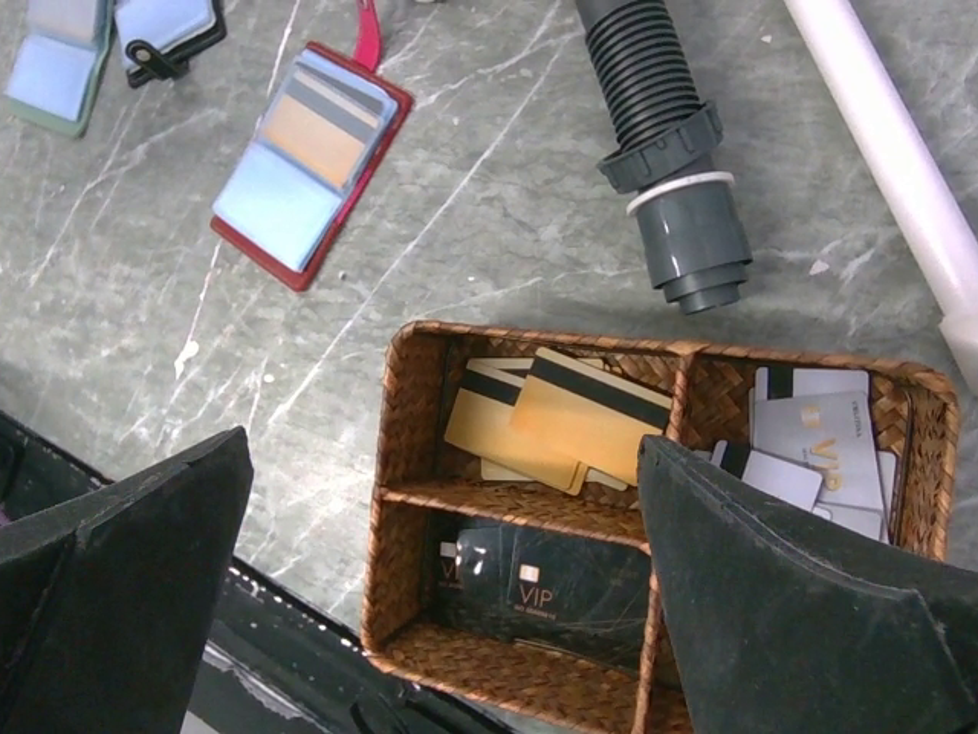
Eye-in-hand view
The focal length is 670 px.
**Question:** how far from the red-edged holder near x=294, y=279 are the gripper tips right now
A: 23.6 cm
B: 35.7 cm
**Answer:** B

**Question:** Report fingertip-to-tan credit card near x=581, y=412 range.
A: 54.5 cm
B: 25.5 cm
**Answer:** B

**Question:** How far ahead along the tool axis is the wicker basket near x=546, y=684 from the TCP?
A: 9.5 cm
B: 5.3 cm
C: 1.6 cm
D: 2.9 cm
**Answer:** C

**Question:** quick check: the wicker basket near x=546, y=684 left or right of the tool tip
A: left
B: right
**Answer:** B

